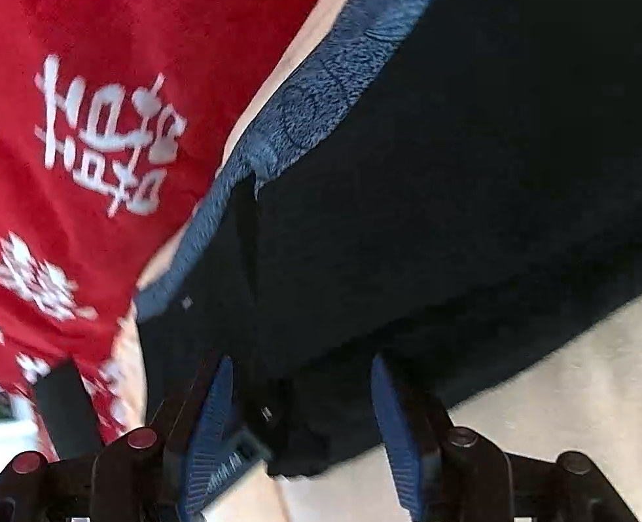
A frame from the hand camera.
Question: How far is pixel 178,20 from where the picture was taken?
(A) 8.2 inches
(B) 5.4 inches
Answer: (A)

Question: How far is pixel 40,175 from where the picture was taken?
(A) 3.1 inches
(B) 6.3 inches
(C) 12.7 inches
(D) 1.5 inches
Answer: (C)

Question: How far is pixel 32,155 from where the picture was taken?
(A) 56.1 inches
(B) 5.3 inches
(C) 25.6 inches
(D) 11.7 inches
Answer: (D)

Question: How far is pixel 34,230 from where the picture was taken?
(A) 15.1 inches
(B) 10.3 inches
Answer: (A)

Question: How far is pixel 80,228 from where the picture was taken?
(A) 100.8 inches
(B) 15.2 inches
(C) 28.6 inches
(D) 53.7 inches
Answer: (B)

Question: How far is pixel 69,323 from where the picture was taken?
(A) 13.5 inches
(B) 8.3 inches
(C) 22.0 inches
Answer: (C)

